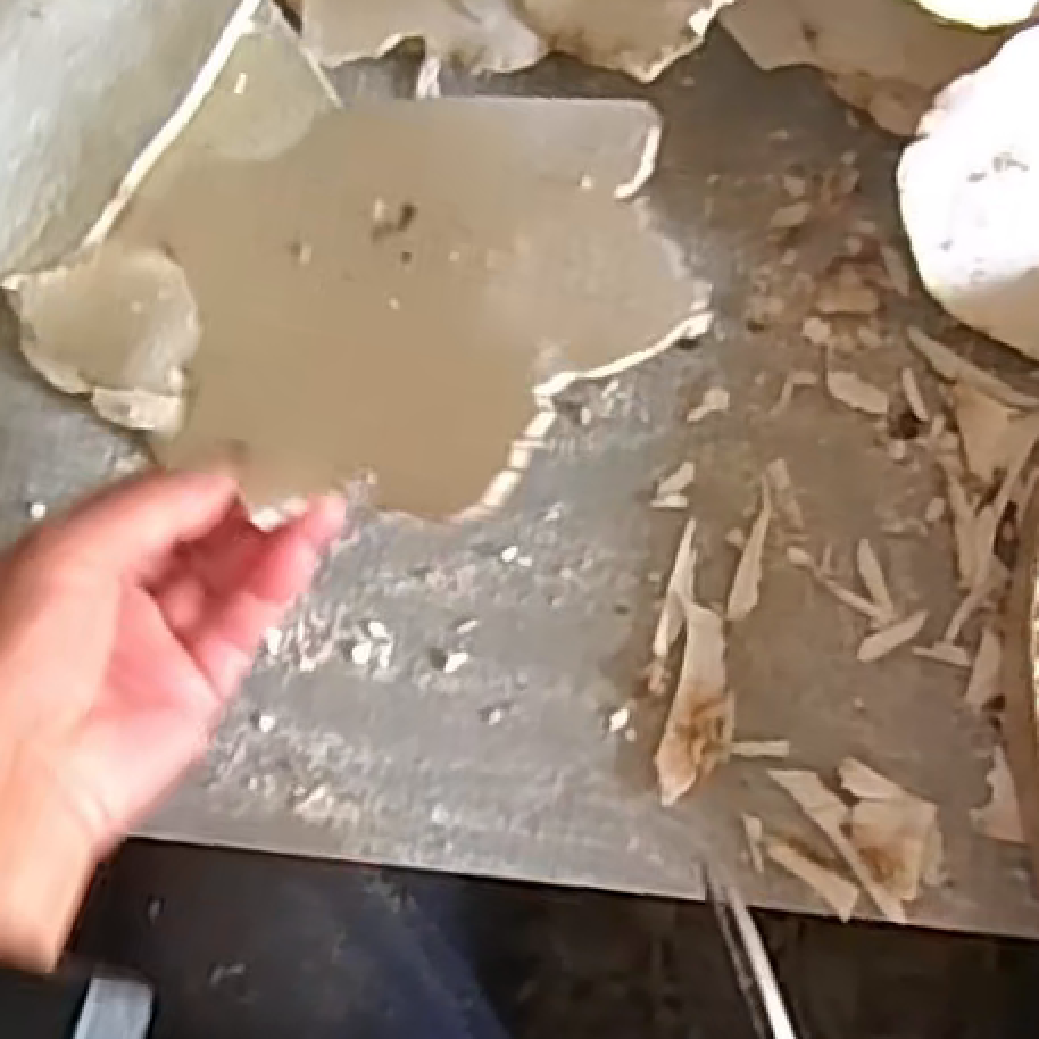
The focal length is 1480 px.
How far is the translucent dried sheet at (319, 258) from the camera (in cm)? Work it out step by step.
Edges: (14, 306), (707, 306)
Physical size ~ 20.7 cm
Size in pixels = 707 - 14 = 693 px
Distance = focal length * physical size / size in pixels = 1480 * 20.7 / 693 = 44.2 cm
